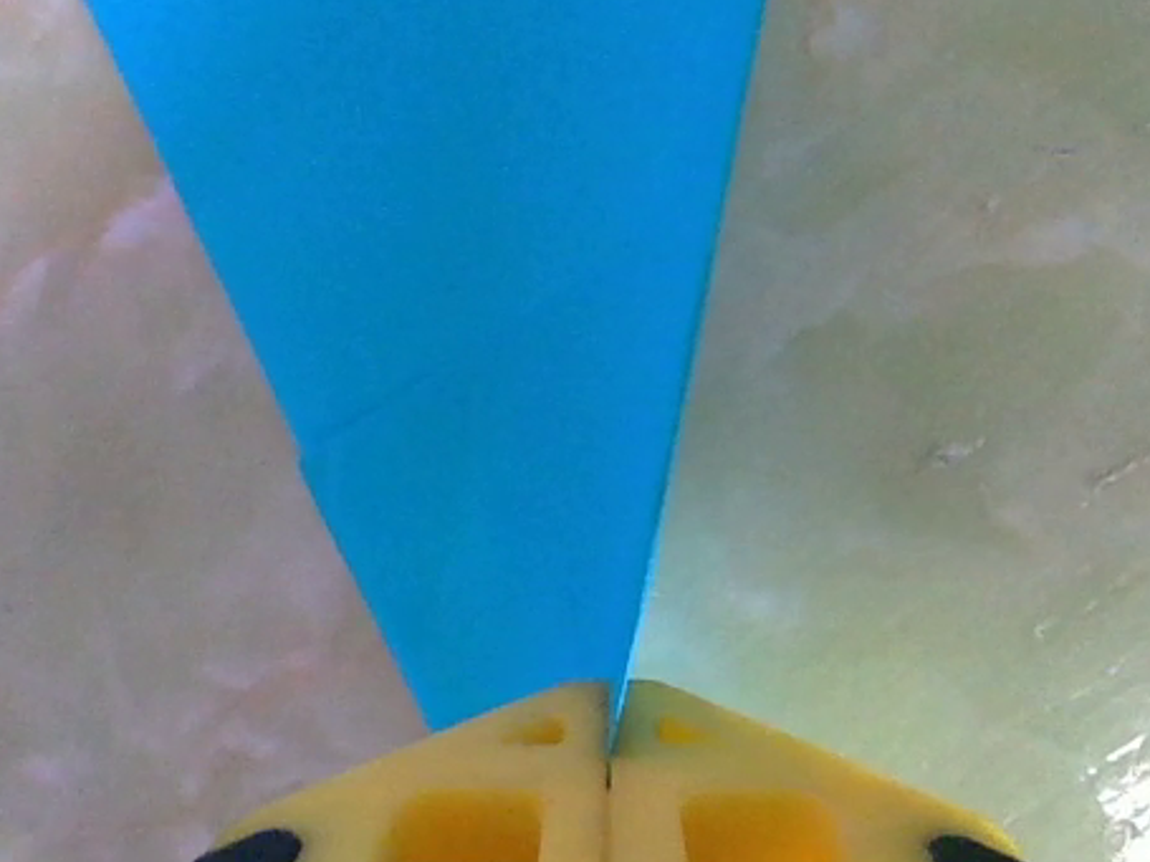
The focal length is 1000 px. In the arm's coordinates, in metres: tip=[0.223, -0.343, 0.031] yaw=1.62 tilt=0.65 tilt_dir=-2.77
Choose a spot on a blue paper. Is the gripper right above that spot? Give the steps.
Blue paper: pixel (428, 8)
Where the gripper would land: (644, 645)
Error right in the image ≈ -0.026 m
Error up in the image ≈ 0.074 m
Image right, in the arm's axes = (cos(yaw), sin(yaw)) = (cos(1.62), sin(1.62)) = (-0.049, 0.999)
Image up, in the arm's axes = (-sin(yaw), cos(yaw)) = (-0.999, -0.049)
Move = error right * image right + error up * image up = -0.026 * (-0.049, 0.999) + 0.074 * (-0.999, -0.049) = (-0.073, -0.030) m
Goal = tip + move = (0.223, -0.343) + (-0.073, -0.030) = (0.150, -0.373) m
Distance to move = sqrt((-0.073)^2 + (-0.030)^2) = 0.079 m
Lined up (within 0.02 m)? 0.079 >= 0.02, so no
